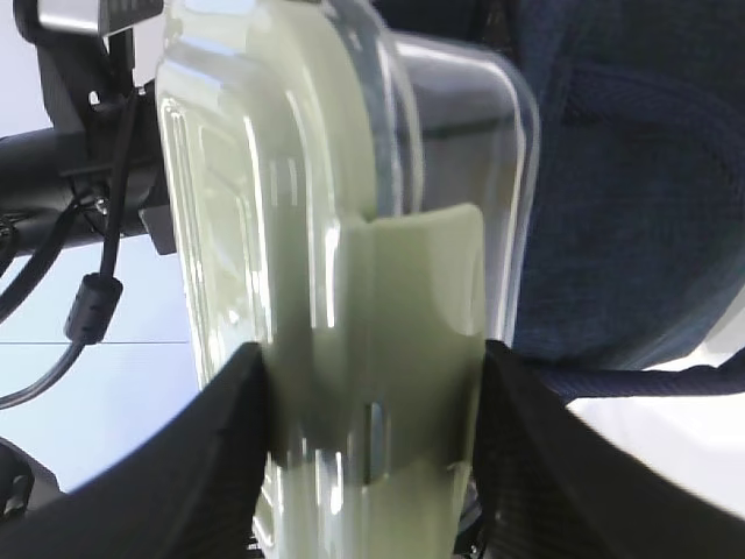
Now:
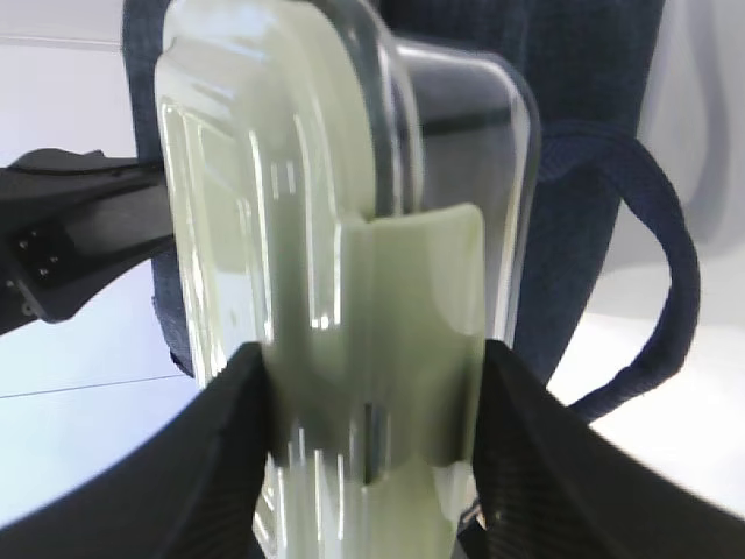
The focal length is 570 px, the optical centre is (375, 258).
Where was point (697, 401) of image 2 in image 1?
out of view
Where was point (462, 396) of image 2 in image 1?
on the gripper
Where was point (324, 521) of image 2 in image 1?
moved
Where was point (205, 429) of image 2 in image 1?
on the gripper
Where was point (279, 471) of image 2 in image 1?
moved
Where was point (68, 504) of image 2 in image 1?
on the gripper
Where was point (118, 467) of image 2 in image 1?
on the gripper
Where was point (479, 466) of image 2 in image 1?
on the gripper
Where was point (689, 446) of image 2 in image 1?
out of view
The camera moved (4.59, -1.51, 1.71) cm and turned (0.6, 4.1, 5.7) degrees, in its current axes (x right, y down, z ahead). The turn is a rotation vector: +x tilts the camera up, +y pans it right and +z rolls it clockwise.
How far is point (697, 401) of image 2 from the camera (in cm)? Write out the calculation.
In image 1: out of view, so can't triangulate
Depth ≈ 27.7 cm
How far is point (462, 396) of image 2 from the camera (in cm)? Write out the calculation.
In image 1: it moves with the camera, so can't triangulate
Depth ≈ 10.2 cm
